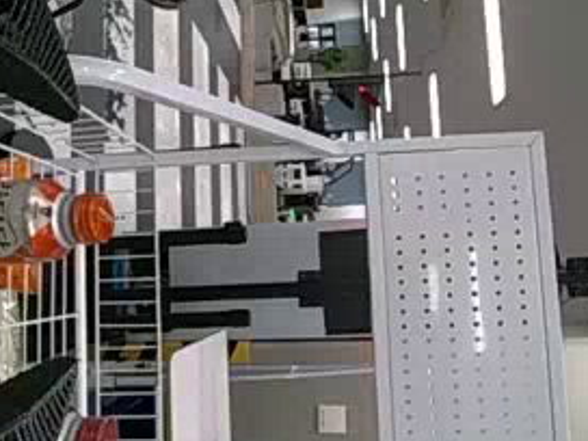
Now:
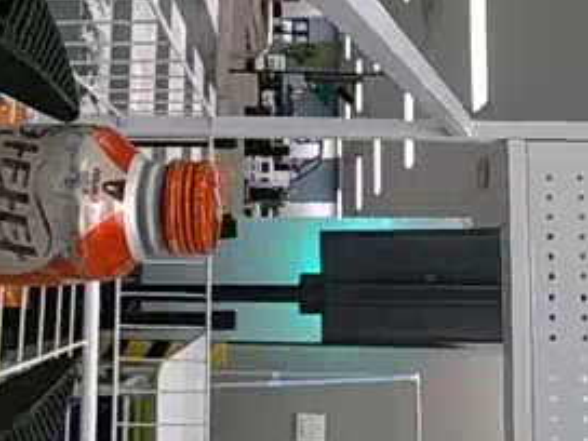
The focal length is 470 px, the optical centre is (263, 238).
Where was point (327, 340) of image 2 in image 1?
[331, 332]
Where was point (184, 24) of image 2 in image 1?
[206, 44]
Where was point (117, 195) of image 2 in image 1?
[48, 214]
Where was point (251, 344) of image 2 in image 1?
[275, 341]
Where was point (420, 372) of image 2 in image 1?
hidden
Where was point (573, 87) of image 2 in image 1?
[584, 76]
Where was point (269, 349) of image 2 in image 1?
[288, 345]
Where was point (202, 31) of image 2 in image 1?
[224, 49]
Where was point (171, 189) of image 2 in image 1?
[75, 210]
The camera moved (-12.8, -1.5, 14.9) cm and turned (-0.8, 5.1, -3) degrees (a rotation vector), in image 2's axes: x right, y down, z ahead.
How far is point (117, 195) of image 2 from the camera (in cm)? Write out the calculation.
Match in image 1: (48, 214)
Lens distortion: small
With the camera's turn undone = (48, 214) rotated by (0.8, -5.1, 3) degrees = (-3, 193)
Shift in x = -3 − 117 = -120 px
Pixels from centre = -3 − 263 = -266 px
Depth = (focal length × move right − pixels from centre × move ahead) ÷ shift = (470 × (-12.8) − (-266) × 14.9) ÷ (-120) = (-6016 − (-3963.4)) ÷ (-120) = -2052.6 ÷ (-120) = 17.1 cm
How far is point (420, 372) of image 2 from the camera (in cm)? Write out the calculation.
Match in image 1: hidden, so can't triangulate
Depth by eye ≈ 197.2 cm
